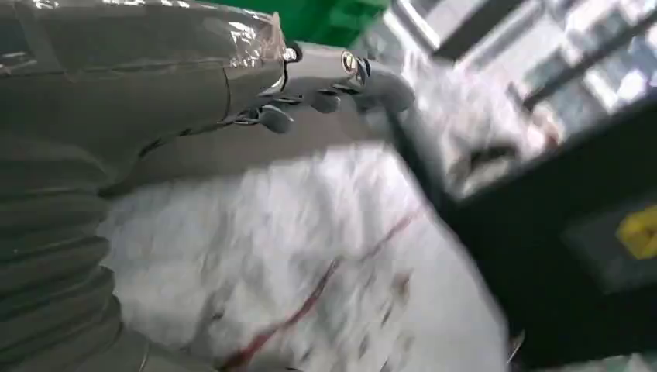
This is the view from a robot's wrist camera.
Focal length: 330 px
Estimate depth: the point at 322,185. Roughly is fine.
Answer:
Somewhere near 0.22m.
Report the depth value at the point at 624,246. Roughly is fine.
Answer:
I'd say 0.21m.
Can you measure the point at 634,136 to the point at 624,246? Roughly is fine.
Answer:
Estimated: 0.07m.
